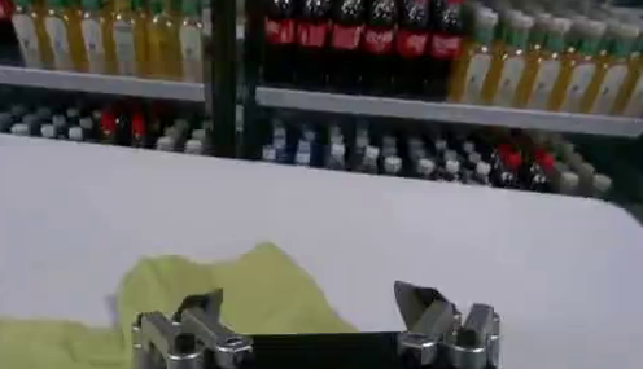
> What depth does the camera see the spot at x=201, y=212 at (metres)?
The spot at x=201, y=212 sits 0.386m from the camera.
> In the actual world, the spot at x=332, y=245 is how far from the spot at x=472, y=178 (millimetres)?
The spot at x=472, y=178 lies at a distance from the spot at x=332, y=245 of about 801mm.
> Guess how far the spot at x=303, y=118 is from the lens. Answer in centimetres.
The spot at x=303, y=118 has a depth from the camera of 120.1cm.
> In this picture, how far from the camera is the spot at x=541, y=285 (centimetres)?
The spot at x=541, y=285 sits 34.9cm from the camera.
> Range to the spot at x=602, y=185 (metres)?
The distance from the camera to the spot at x=602, y=185 is 1.068m.
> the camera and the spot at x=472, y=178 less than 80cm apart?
no
